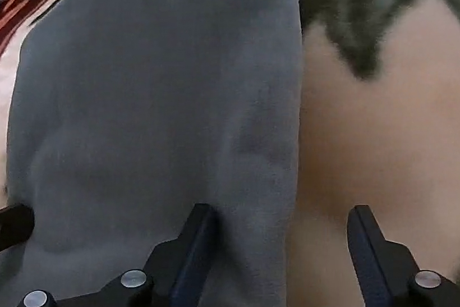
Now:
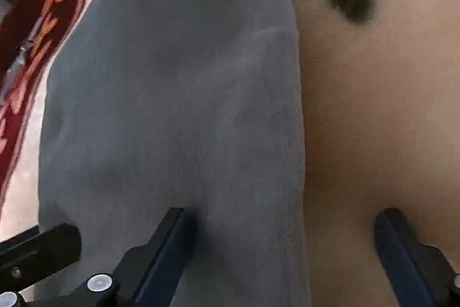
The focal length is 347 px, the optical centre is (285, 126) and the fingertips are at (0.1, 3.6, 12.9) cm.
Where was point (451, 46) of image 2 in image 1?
[440, 123]
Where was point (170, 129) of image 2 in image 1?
[164, 133]
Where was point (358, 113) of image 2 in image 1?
[349, 161]
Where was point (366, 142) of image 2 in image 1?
[350, 188]
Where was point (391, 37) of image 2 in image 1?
[390, 101]
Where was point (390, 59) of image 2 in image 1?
[385, 121]
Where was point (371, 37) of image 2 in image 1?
[372, 96]
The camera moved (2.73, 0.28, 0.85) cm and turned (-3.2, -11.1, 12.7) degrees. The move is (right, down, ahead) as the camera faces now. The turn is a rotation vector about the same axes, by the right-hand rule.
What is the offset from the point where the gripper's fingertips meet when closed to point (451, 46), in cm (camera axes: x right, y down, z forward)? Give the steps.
In image 1: (440, 123)
Lens distortion: large, but it mostly cancels out here
Without the rotation = (440, 123) rotated by (3.2, 11.1, -12.7) degrees = (523, 56)
Parallax in x = 523 - 451 = 72 px
Pixels from centre = 523 - 285 = 238 px
Depth = (focal length * move right - pixels from centre * move ahead) / parallax = (347 * 2.73 - 238 * 0.85) / 72 = (947.31 - 202.3) / 72 = 745.01 / 72 = 10.3 cm
Right of the camera ~ 5.5 cm
Down from the camera ~ -2.6 cm
From the fingertips = (right, down, depth) - fingertips = (5.5, -2.6, 10.3) - (0.1, 3.6, 12.9) = (5.4, -6.2, -2.6) cm
Between the fingers? no
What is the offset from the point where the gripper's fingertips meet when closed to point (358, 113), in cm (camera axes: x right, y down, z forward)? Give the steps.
In image 1: (349, 161)
Lens distortion: small
Without the rotation = (349, 161) rotated by (3.2, 11.1, -12.7) degrees = (426, 120)
Parallax in x = 426 - 358 = 68 px
Pixels from centre = 426 - 285 = 141 px
Depth = (focal length * move right - pixels from centre * move ahead) / parallax = (347 * 2.73 - 141 * 0.85) / 68 = (947.31 - 119.85) / 68 = 827.46 / 68 = 12.2 cm
Right of the camera = (x - centre x) * depth / focal length = (358 - 285) * 12.2 / 347 = 2.6 cm
Down from the camera = (y - centre y) * depth / focal length = (113 - 126) * 12.2 / 347 = -0.5 cm
From the fingertips = (right, down, depth) - fingertips = (2.6, -0.5, 12.2) - (0.1, 3.6, 12.9) = (2.5, -4.1, -0.7) cm
Between the fingers? no
